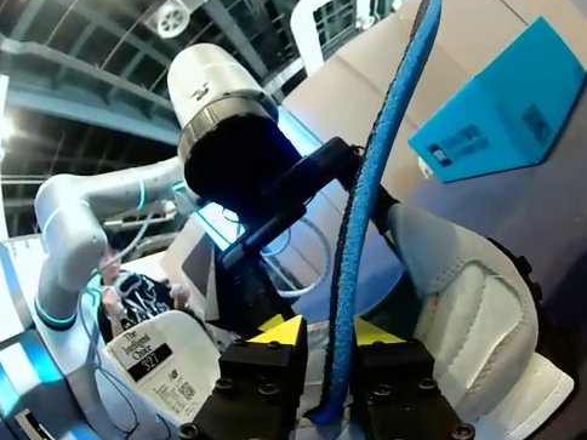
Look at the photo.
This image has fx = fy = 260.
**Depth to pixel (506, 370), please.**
Its depth is about 0.06 m.

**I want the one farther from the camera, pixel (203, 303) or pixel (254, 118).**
My answer is pixel (203, 303).

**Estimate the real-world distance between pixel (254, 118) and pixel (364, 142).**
Close to 1.92 m.

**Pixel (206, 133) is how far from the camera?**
Depth: 0.13 m.

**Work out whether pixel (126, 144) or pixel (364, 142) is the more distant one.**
Pixel (126, 144) is further away.

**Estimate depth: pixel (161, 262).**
Approximately 2.77 m.

